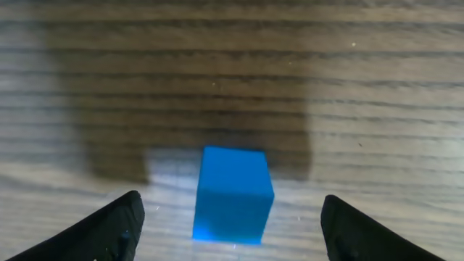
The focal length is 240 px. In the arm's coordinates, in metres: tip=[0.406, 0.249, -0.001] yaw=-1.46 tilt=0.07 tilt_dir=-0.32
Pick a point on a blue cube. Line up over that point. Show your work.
Blue cube: pixel (233, 195)
Going straight down, the gripper lands at: (231, 205)
Offset right in the picture ~ 0.001 m
Offset up in the picture ~ 0.016 m
Picture right, in the arm's axes = (cos(yaw), sin(yaw)) = (cos(-1.46), sin(-1.46)) = (0.111, -0.994)
Picture up, in the arm's axes = (-sin(yaw), cos(yaw)) = (0.994, 0.111)
Move = offset right * picture right + offset up * picture up = 0.001 * (0.111, -0.994) + 0.016 * (0.994, 0.111) = (0.016, 0.001) m
Goal = tip + move = (0.406, 0.249) + (0.016, 0.001) = (0.422, 0.250) m
Distance to move = sqrt(0.016**2 + 0.001**2) = 0.016 m
Already lined up (within 0.02 m)? 0.016 < 0.02, so yes
